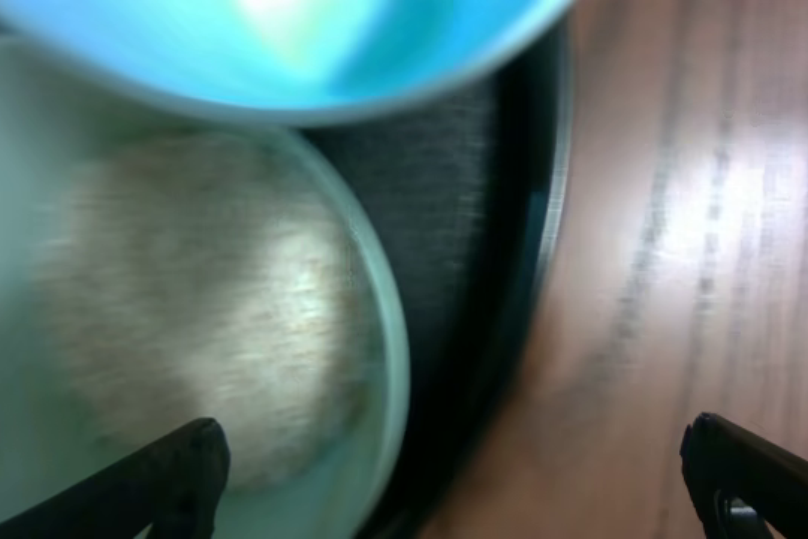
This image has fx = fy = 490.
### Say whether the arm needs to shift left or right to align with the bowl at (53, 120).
left

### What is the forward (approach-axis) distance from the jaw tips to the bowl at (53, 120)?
about 49 millimetres

